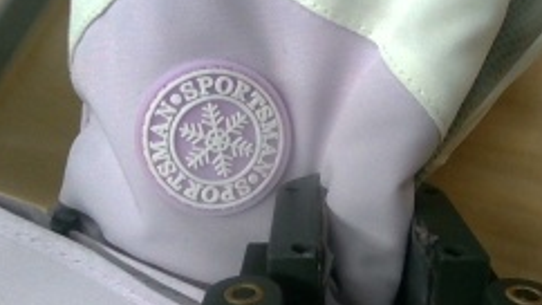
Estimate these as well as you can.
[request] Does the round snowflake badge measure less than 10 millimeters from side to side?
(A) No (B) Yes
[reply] (A) No
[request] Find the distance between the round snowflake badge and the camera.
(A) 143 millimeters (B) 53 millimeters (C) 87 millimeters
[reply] (C) 87 millimeters
